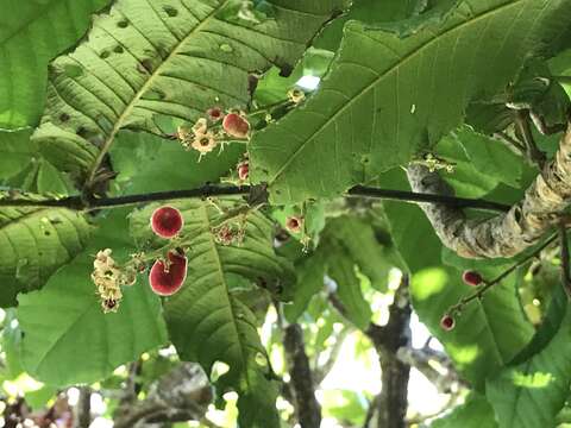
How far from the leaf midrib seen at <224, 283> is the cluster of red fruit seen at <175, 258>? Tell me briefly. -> Approximately 52 mm.
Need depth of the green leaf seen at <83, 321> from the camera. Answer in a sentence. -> It's 531 mm away.
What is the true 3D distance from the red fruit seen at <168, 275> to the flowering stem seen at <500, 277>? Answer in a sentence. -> That's roughly 164 mm.
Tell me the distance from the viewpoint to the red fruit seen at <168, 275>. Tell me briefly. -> 424 mm or so.
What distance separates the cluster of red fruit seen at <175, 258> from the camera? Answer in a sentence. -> It's 430 mm away.
